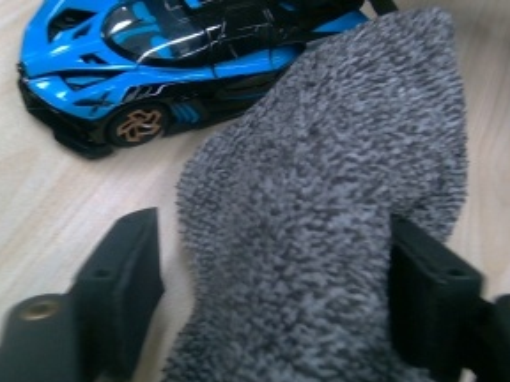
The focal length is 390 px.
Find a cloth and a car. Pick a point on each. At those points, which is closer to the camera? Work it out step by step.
Cloth: at (324, 160), depth: about 7.7 cm
Car: at (147, 45), depth: about 13.6 cm
Compare the depths: 7.7 < 13.6
Answer: cloth
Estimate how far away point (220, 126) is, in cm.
15.4
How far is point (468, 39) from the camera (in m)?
0.217
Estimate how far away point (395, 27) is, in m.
0.097
